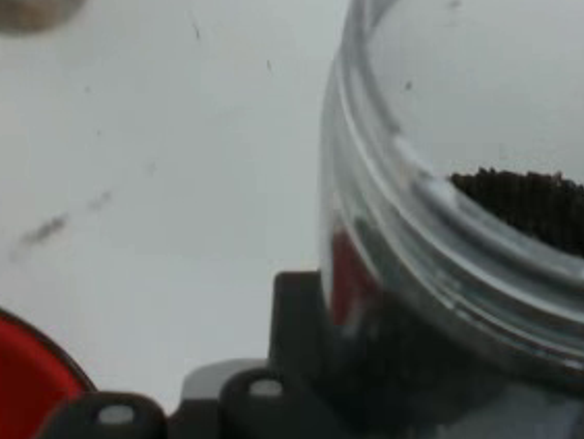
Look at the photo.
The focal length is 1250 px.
In camera coordinates, the spot at (212, 30) has a depth of 537 millimeters.
The spot at (230, 276) sits 486 millimeters from the camera.
In camera coordinates, the spot at (92, 174) has a depth of 494 millimeters.
From the lens, the spot at (1, 40) is about 514 millimeters away.
The camera is separated from the spot at (226, 280) by 485 millimeters.
